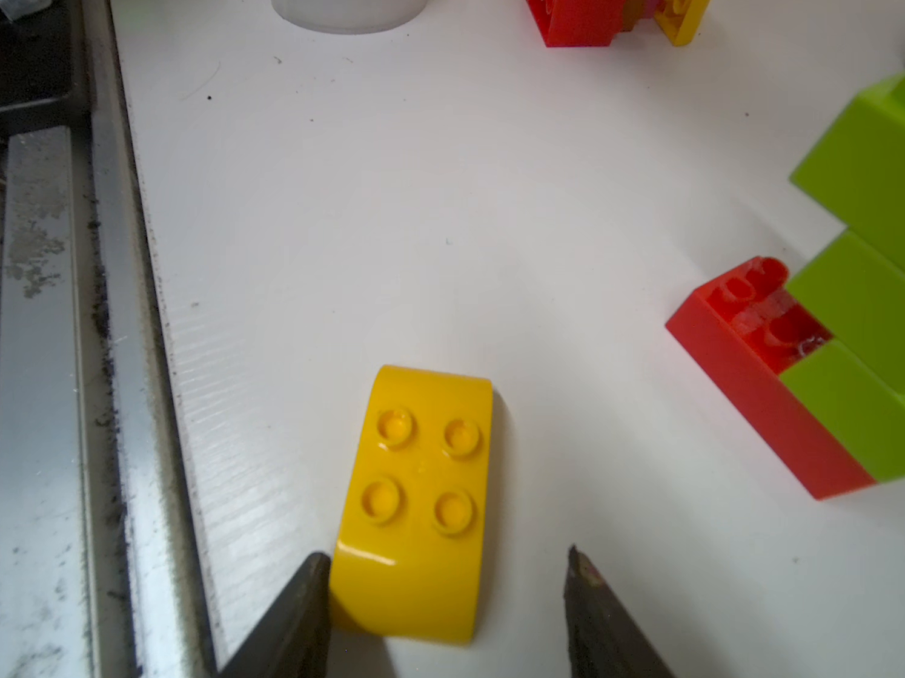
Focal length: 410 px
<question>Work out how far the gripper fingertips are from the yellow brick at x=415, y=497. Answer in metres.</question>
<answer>0.021 m.</answer>
